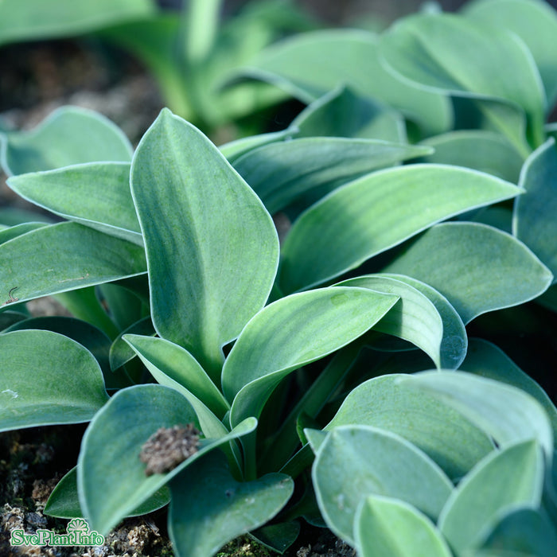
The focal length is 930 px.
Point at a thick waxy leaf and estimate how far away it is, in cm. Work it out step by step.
Position in the image: (200, 239)
Opposite edges: (167, 110), (217, 375)
Size in pixels = √((217 - 167)² + (375 - 110)²) = 270 px
Real size ≈ 6.5 cm
Distance = focal length · real size / size in pixels = 930 · 6.5 / 270 = 22.4 cm
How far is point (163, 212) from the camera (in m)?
0.221
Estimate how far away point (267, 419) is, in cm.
25.5
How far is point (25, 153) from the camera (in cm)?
28.8
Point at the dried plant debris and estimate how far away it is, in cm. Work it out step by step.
Position in the image: (169, 448)
Opposite edges: (146, 463), (197, 430)
Size in pixels = √((197 - 146)² + (463 - 430)²) = 61 px
Real size ≈ 1.3 cm
Distance = focal length · real size / size in pixels = 930 · 1.3 / 61 = 19.8 cm
